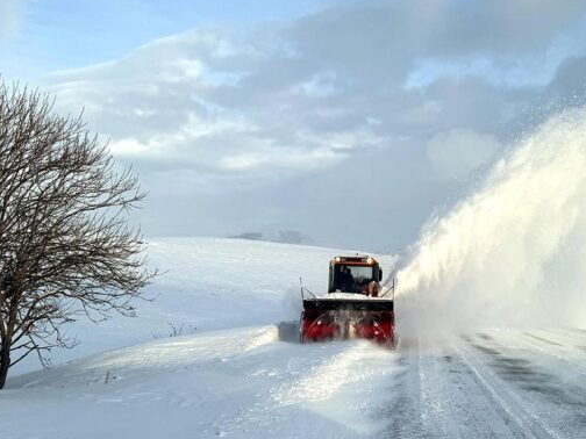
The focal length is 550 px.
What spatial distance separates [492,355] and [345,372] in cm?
381

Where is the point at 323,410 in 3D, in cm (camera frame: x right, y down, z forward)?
(39, 236, 670)

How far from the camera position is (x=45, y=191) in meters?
10.6

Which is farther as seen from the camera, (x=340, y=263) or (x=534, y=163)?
(x=534, y=163)

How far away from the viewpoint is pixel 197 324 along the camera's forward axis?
25397 mm

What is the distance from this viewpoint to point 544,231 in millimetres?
26007

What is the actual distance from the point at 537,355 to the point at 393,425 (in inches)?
270

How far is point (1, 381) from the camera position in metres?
11.5

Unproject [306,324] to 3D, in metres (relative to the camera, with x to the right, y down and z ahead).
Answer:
(0.38, 2.79, 14.50)

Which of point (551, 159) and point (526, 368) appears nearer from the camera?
point (526, 368)

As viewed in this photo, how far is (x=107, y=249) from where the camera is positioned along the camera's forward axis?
36.1 feet

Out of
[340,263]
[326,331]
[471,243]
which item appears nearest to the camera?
[326,331]

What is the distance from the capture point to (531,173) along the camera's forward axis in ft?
79.9

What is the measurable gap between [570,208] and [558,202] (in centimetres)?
119

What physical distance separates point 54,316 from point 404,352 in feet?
24.3

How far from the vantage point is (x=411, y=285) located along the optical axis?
69.1 feet

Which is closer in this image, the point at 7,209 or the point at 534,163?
the point at 7,209

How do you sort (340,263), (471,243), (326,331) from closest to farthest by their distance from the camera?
1. (326,331)
2. (340,263)
3. (471,243)

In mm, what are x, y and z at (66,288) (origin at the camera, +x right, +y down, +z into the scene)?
(-4200, 1308, 10778)

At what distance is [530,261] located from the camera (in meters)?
26.3

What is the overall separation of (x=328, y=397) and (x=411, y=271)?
14.1m

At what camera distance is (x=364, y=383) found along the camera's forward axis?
853 cm

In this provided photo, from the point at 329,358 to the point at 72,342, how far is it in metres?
13.5
